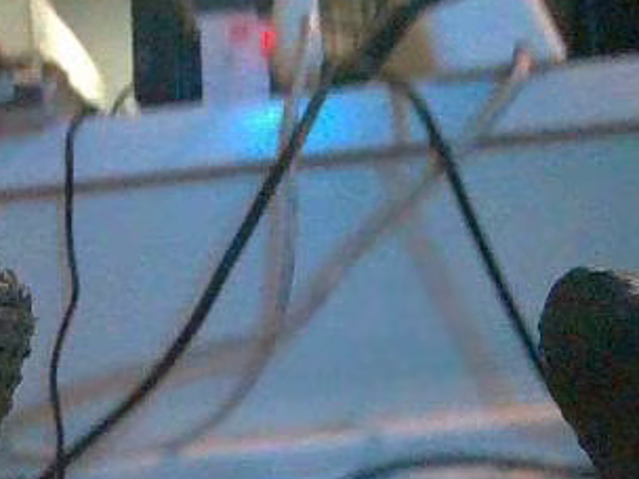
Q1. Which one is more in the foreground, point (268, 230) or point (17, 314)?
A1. Point (17, 314).

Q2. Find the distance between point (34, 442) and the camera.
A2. 481 millimeters.

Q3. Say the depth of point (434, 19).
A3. 476 millimeters.

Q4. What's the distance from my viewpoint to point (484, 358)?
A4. 527 millimeters.

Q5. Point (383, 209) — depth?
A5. 511 millimeters.

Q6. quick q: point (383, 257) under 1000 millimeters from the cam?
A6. Yes.

